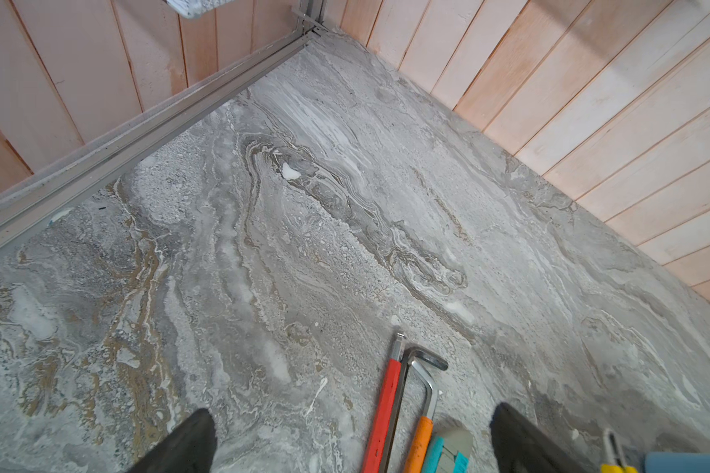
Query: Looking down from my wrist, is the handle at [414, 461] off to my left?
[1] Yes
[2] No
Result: 2
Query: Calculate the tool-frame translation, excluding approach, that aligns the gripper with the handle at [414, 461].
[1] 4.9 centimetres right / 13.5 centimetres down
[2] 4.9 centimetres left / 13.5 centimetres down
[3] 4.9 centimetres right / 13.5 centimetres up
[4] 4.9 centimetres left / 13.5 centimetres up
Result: 1
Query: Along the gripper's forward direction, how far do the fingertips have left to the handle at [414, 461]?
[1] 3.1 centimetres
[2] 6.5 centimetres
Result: 2
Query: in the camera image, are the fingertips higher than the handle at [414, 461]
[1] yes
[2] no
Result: 1
